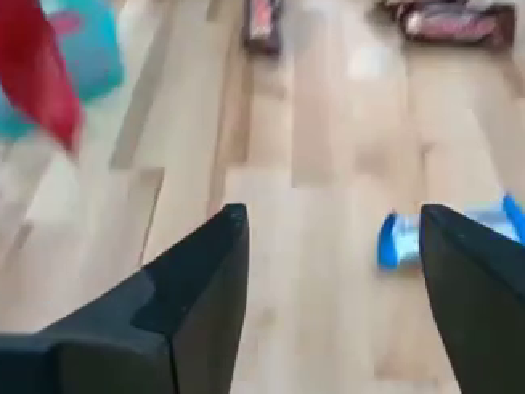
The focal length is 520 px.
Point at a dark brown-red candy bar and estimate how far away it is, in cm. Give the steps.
Position in the image: (456, 24)
Edge pixels: (400, 26), (514, 26)
Apparent size = 514 - 400 = 114 px
True size: about 9.2 cm
Distance = focal length * true size / apparent size = 520 * 9.2 / 114 = 42.0 cm
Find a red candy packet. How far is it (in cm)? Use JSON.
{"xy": [15, 32], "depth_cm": 17.3}
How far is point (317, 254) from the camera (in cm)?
30.3
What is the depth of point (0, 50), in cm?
17.2
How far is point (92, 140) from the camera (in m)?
0.387
